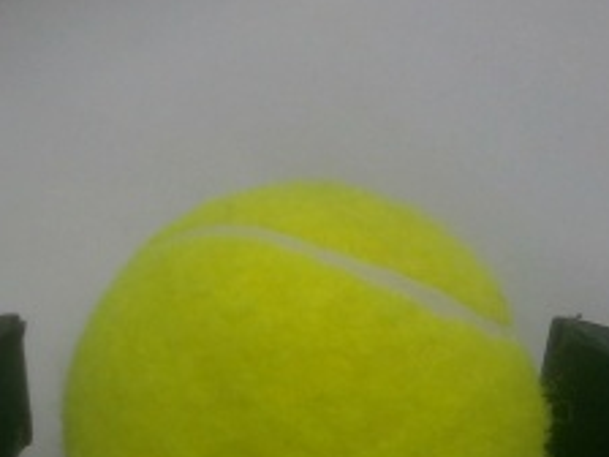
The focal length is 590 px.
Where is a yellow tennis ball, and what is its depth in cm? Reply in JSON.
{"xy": [308, 409], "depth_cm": 6.4}
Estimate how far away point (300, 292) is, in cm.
6.6
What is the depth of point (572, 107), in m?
0.178
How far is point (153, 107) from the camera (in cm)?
17.7
